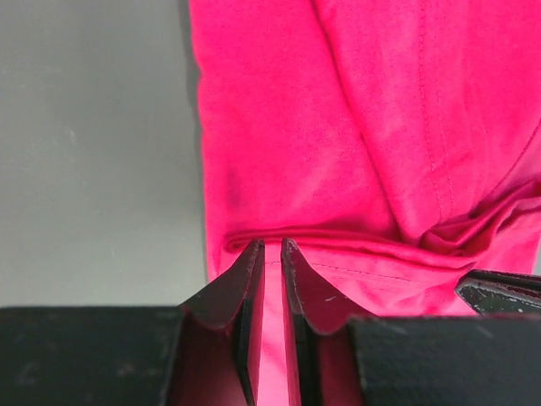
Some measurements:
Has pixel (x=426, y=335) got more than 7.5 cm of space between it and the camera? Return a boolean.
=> false
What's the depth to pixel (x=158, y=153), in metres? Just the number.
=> 0.14
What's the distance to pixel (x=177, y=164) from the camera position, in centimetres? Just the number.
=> 15
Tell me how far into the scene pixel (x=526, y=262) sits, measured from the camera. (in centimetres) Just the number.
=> 23
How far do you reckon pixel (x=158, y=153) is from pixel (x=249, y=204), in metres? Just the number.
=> 0.04
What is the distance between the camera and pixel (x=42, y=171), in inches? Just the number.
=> 5
